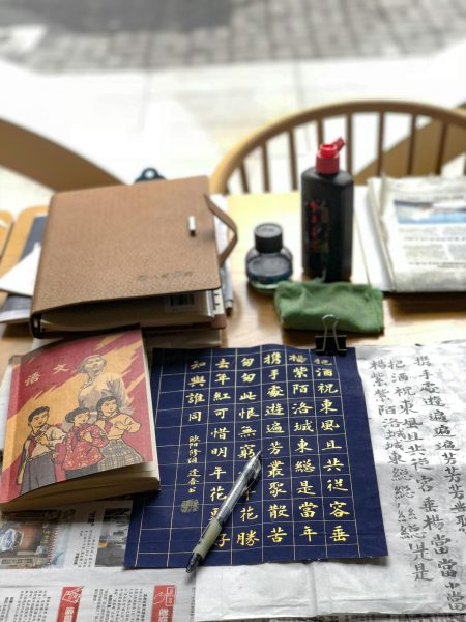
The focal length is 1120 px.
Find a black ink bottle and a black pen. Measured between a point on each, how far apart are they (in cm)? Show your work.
Black ink bottle: at (327, 217), depth ≈ 112.2 cm
Black pen: at (226, 510), depth ≈ 95.6 cm
Gap in the image plane ≈ 28.2 cm
Depth gap = 112.2 − 95.6 = 16.6 cm
Total distance = √(gap in the image plane² + depth gap²) = √(28.2² + 16.6²) = 32.7 cm
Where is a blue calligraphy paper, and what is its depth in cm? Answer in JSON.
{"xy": [291, 445], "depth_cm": 100.6}
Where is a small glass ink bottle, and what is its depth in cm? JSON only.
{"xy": [268, 258], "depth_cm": 119.2}
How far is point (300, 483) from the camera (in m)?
0.975
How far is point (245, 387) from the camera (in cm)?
106.5
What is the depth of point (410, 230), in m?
1.206
